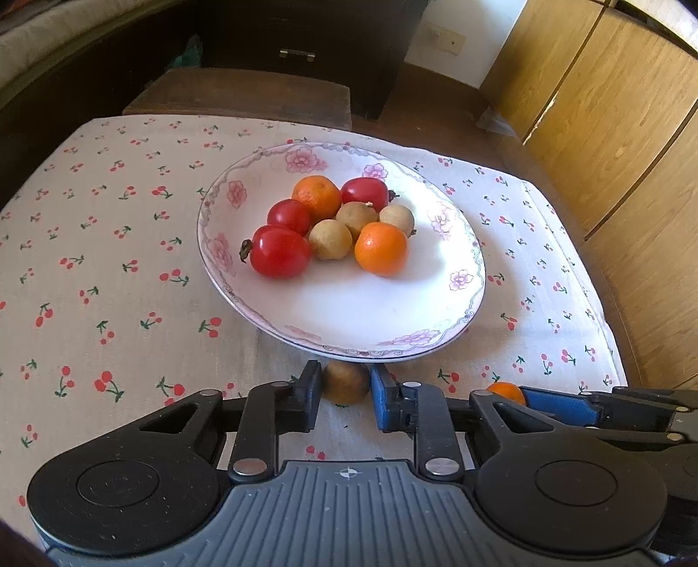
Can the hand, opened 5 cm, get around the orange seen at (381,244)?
yes
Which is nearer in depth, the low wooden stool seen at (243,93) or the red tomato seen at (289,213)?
the red tomato
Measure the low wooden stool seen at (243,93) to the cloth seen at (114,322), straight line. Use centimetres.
~31.5 cm
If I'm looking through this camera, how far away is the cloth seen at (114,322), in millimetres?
~151 mm
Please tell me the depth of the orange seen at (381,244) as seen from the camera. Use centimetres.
~19.2 cm
